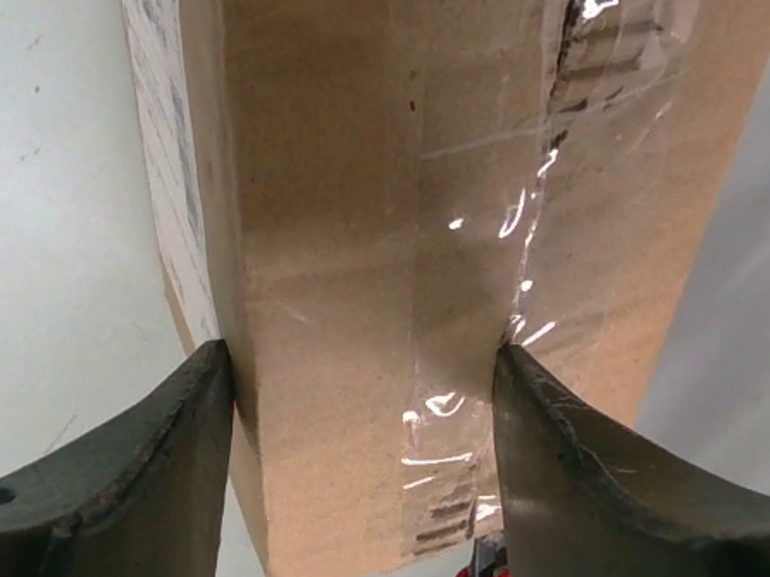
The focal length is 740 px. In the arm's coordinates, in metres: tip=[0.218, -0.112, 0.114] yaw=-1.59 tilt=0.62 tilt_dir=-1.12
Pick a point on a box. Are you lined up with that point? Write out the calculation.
Box: at (452, 40)
Spot straight below the gripper: (367, 361)
Gap right in the image ≈ 0.009 m
Gap up in the image ≈ 0.066 m
Image right, in the arm's axes = (cos(yaw), sin(yaw)) = (cos(-1.59), sin(-1.59)) = (-0.019, -1.000)
Image up, in the arm's axes = (-sin(yaw), cos(yaw)) = (1.000, -0.019)
Move = gap right * image right + gap up * image up = 0.009 * (-0.019, -1.000) + 0.066 * (1.000, -0.019) = (0.066, -0.010) m
Target = tip + move = (0.218, -0.112) + (0.066, -0.010) = (0.284, -0.122) m
Length of the move = sqrt(0.066^2 + (-0.010)^2) = 0.067 m
Lined up (within 0.02 m)? 0.067 >= 0.02, so no
